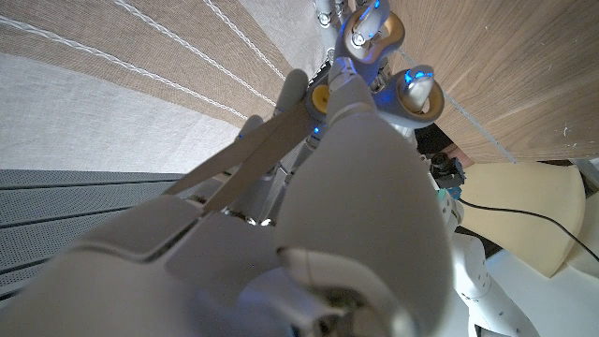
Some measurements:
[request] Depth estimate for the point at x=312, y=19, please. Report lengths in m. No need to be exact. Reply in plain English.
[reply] The point at x=312, y=19 sits about 0.77 m away.
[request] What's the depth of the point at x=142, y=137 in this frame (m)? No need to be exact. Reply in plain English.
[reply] The depth is 0.63 m.
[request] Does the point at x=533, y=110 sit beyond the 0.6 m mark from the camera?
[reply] Nope
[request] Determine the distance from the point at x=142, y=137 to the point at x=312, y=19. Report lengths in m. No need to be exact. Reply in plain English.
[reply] Somewhere around 0.68 m.
